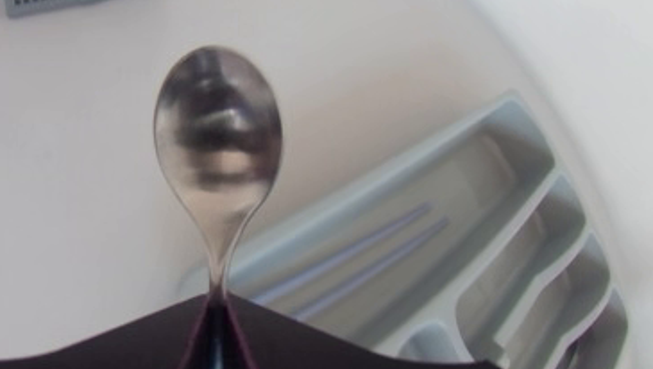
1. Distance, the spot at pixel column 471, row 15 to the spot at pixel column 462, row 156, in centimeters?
Around 30.5 cm.
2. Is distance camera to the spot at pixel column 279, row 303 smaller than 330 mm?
yes
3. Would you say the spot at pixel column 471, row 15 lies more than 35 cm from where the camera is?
yes
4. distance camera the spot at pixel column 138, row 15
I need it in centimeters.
Roughly 28.0 cm.
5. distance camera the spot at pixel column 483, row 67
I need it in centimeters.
48.7 cm from the camera.
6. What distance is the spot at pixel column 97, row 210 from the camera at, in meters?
Approximately 0.204 m.
